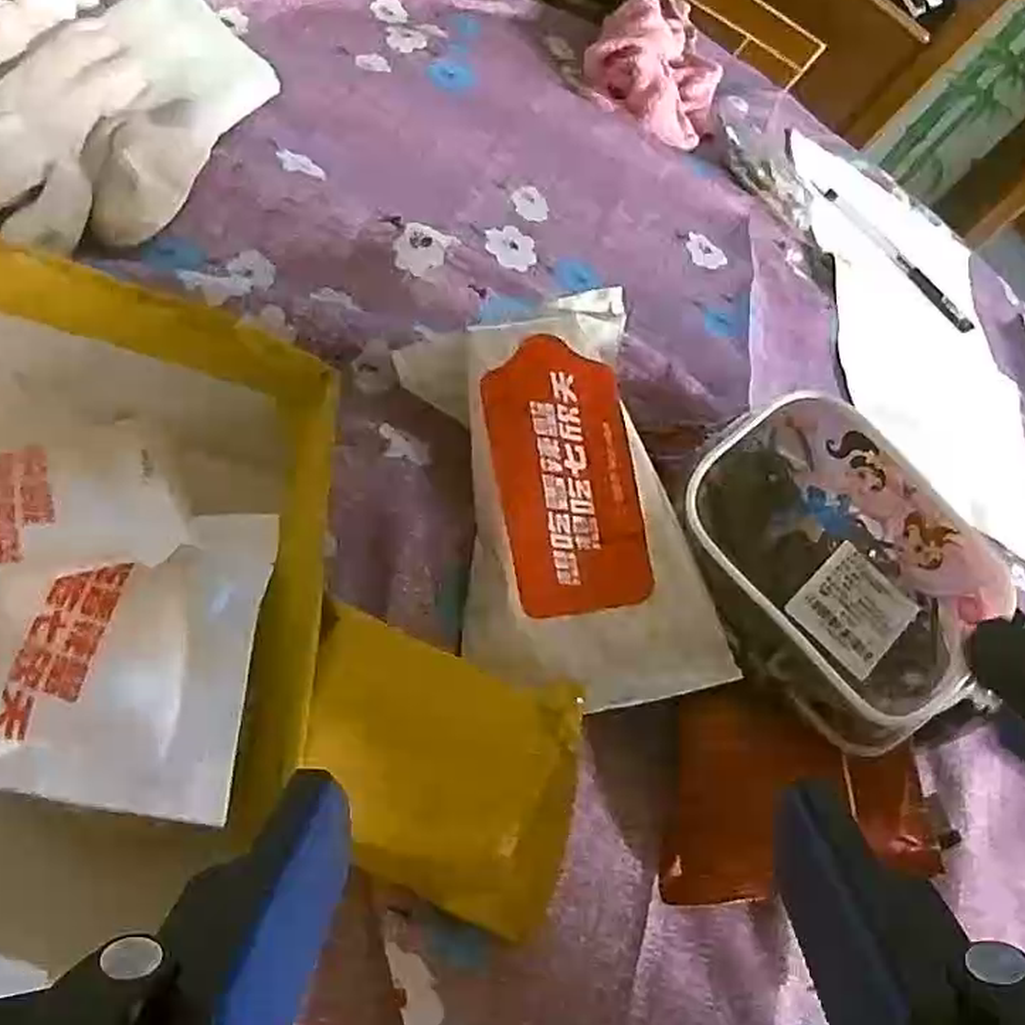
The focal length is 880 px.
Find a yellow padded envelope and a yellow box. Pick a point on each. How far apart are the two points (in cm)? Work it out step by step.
Yellow padded envelope: pixel (443, 763), depth ≈ 18.0 cm
Yellow box: pixel (301, 508), depth ≈ 17.8 cm
Gap across the image ≈ 6.1 cm
Depth gap = 18.0 - 17.8 = 0.2 cm
Total distance = √(gap across the image² + depth gap²) = √(6.1² + 0.2²) = 6.1 cm
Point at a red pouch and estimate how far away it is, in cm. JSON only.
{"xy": [740, 805], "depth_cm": 22.5}
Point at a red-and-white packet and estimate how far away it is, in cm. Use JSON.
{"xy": [570, 494], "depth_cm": 23.3}
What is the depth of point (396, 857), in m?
0.174
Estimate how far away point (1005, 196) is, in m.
1.120
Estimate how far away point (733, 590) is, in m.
0.230
